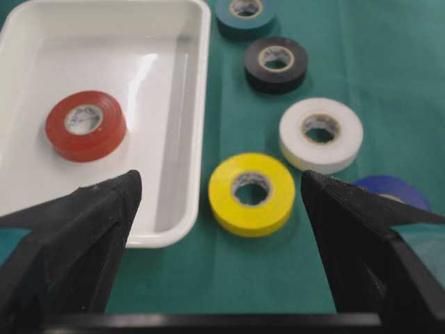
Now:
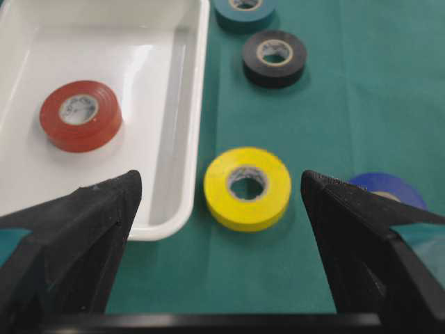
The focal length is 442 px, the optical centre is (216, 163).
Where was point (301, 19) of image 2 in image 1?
[302, 25]
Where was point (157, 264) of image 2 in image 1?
[163, 270]
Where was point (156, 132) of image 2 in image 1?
[160, 140]
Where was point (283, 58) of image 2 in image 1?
[284, 63]
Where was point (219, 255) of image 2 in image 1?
[224, 261]
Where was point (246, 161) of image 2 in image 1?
[250, 166]
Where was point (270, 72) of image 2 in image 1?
[272, 78]
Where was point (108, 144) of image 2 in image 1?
[113, 153]
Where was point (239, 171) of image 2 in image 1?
[243, 177]
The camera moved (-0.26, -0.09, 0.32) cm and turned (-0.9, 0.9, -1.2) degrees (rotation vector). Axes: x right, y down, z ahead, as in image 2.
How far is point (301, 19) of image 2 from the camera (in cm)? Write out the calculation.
Match in image 1: (302, 25)
Lens distortion: small
Without the rotation = (302, 25) rotated by (0.9, -0.9, 1.2) degrees = (298, 20)
Disparity in x = 298 - 301 = -3 px, too small to triangulate
Depth by eye ≈ 51.3 cm
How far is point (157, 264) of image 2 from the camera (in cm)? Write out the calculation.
Match in image 1: (163, 270)
Lens distortion: small
Without the rotation = (163, 270) rotated by (0.9, -0.9, 1.2) degrees = (154, 262)
Disparity in x = 154 - 157 = -3 px, too small to triangulate
Depth by eye ≈ 36.5 cm
